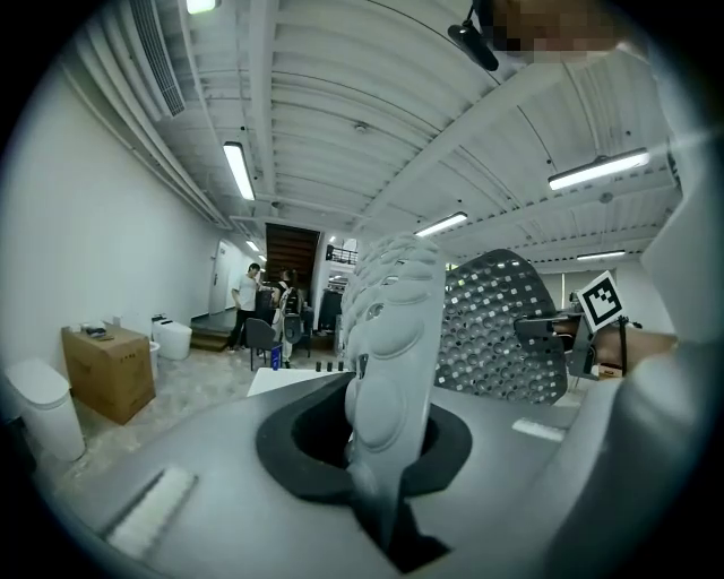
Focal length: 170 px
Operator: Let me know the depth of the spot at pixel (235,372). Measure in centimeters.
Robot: 180.3
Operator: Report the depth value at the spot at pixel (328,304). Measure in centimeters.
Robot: 370.2
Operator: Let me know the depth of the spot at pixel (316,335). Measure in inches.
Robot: 132.0
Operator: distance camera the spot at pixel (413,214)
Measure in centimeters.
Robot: 287.1
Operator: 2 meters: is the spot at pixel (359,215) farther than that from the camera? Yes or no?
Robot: Yes.
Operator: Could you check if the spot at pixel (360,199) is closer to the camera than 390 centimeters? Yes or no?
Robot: Yes.
